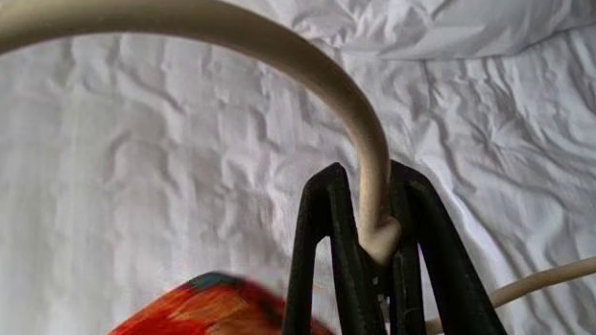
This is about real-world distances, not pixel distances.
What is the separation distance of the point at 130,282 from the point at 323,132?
1.060ft

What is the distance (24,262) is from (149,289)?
0.143 meters

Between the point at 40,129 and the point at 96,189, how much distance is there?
12.0cm

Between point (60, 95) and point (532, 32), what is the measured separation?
687 millimetres

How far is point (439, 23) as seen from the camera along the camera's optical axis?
2.991ft

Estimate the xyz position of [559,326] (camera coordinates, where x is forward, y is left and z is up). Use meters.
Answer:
(0.706, -0.301, -0.185)

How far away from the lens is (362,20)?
3.025 feet

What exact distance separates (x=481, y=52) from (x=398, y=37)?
0.133m

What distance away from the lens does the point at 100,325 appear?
663mm

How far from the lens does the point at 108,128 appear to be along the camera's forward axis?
0.821 meters

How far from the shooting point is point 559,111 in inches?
35.82

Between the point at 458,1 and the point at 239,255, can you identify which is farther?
the point at 458,1

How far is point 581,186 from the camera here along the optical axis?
83.0 centimetres

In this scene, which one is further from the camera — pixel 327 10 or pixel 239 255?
pixel 327 10

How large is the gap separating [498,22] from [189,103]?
460mm

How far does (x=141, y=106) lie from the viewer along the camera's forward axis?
849 millimetres

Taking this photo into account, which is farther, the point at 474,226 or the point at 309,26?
the point at 309,26

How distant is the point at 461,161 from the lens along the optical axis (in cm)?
84.1

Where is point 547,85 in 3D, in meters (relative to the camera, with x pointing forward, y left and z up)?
(0.941, -0.373, 0.122)

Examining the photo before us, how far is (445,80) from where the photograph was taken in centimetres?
93.1

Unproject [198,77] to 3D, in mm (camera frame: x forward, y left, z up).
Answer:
(889, 142, 125)
